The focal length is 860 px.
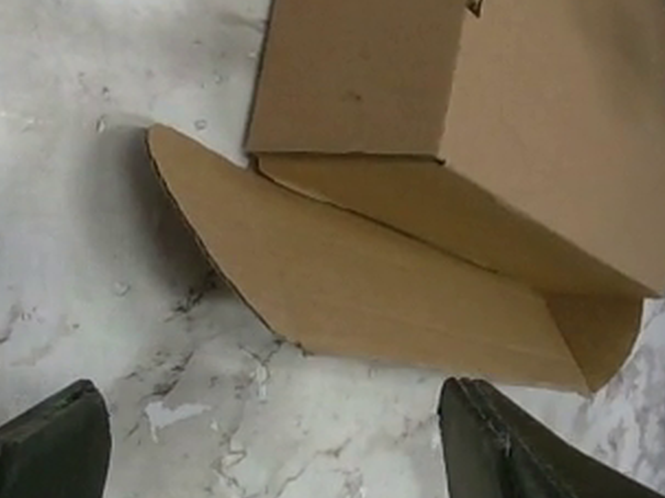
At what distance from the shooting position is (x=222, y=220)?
175mm

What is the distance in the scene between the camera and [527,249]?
246 millimetres

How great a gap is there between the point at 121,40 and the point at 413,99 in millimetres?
59

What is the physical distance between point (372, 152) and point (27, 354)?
7.9 cm

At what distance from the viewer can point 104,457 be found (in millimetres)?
144

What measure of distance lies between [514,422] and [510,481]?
0.67 inches

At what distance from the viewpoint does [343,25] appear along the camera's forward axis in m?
0.19

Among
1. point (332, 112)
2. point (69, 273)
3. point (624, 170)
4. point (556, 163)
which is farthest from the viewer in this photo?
point (624, 170)

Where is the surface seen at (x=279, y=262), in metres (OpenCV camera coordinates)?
(-0.011, 0.003, 0.187)

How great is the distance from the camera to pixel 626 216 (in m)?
0.26

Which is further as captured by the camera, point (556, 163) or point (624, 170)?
point (624, 170)

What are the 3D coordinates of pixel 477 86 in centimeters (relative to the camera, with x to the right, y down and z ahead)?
(3.0, -3.3, 17.9)

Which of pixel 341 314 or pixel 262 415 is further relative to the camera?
pixel 262 415

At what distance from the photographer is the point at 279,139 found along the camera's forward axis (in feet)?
0.64

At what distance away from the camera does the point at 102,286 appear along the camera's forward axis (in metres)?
0.17

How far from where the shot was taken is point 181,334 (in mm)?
191

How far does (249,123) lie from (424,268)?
2.92 inches

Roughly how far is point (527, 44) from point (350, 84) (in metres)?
0.04

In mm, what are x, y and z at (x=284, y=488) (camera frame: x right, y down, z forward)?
(-13, 64, 228)

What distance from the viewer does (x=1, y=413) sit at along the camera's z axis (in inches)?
6.14

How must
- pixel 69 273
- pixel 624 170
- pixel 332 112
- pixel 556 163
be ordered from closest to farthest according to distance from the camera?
pixel 69 273 < pixel 332 112 < pixel 556 163 < pixel 624 170

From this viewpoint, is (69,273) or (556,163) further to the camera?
(556,163)

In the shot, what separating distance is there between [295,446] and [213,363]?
0.04 m
